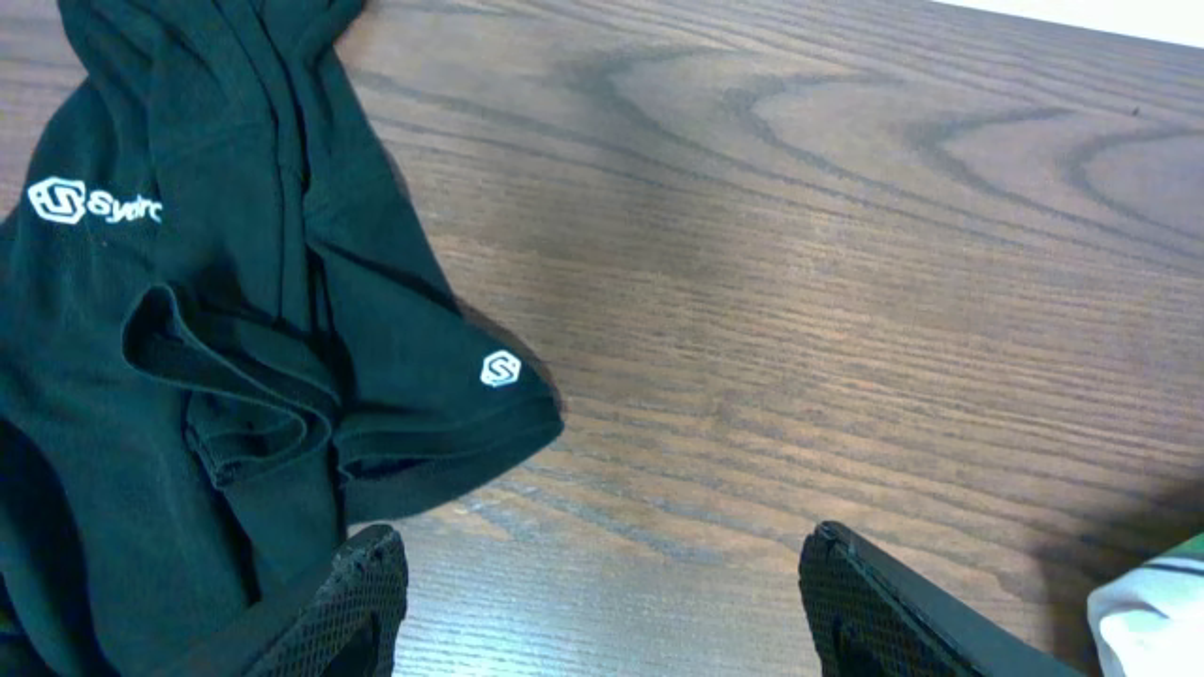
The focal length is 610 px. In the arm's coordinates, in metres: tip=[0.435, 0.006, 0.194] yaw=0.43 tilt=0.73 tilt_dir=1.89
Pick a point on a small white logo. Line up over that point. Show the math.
Small white logo: pixel (61, 198)
Going straight down, the gripper lands at: (559, 524)
Offset right in the image ≈ -0.243 m
Offset up in the image ≈ 0.147 m
Image right, in the arm's axes = (cos(yaw), sin(yaw)) = (cos(0.43), sin(0.43)) = (0.909, 0.417)
Image up, in the arm's axes = (-sin(yaw), cos(yaw)) = (-0.417, 0.909)
Move = offset right * image right + offset up * image up = -0.243 * (0.909, 0.417) + 0.147 * (-0.417, 0.909) = (-0.282, 0.032) m
New position = tip + move = (0.435, 0.006) + (-0.282, 0.032) = (0.153, 0.038) m
Length of the move = sqrt((-0.282)^2 + 0.032^2) = 0.284 m
Lined up already (within 0.02 m)? 0.284 >= 0.02, so no
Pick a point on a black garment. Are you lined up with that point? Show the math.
Black garment: pixel (260, 395)
Going straight down, the gripper lands at: (559, 524)
Offset right in the image ≈ -0.127 m
Offset up in the image ≈ 0.050 m
Image right, in the arm's axes = (cos(yaw), sin(yaw)) = (cos(0.43), sin(0.43)) = (0.909, 0.417)
Image up, in the arm's axes = (-sin(yaw), cos(yaw)) = (-0.417, 0.909)
Move = offset right * image right + offset up * image up = -0.127 * (0.909, 0.417) + 0.050 * (-0.417, 0.909) = (-0.136, -0.008) m
New position = tip + move = (0.435, 0.006) + (-0.136, -0.008) = (0.299, -0.002) m
Length of the move = sqrt((-0.136)^2 + (-0.008)^2) = 0.136 m
Lined up (within 0.02 m)? 0.136 >= 0.02, so no
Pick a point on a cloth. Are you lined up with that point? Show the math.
Cloth: pixel (1148, 608)
Going straight down, the gripper lands at: (559, 524)
Offset right in the image ≈ 0.255 m
Offset up in the image ≈ -0.032 m
Image right, in the arm's axes = (cos(yaw), sin(yaw)) = (cos(0.43), sin(0.43)) = (0.909, 0.417)
Image up, in the arm's axes = (-sin(yaw), cos(yaw)) = (-0.417, 0.909)
Move = offset right * image right + offset up * image up = 0.255 * (0.909, 0.417) + (-0.032) * (-0.417, 0.909) = (0.245, 0.077) m
New position = tip + move = (0.435, 0.006) + (0.245, 0.077) = (0.680, 0.083) m
Length of the move = sqrt(0.245^2 + 0.077^2) = 0.257 m
Lined up (within 0.02 m)? 0.257 >= 0.02, so no
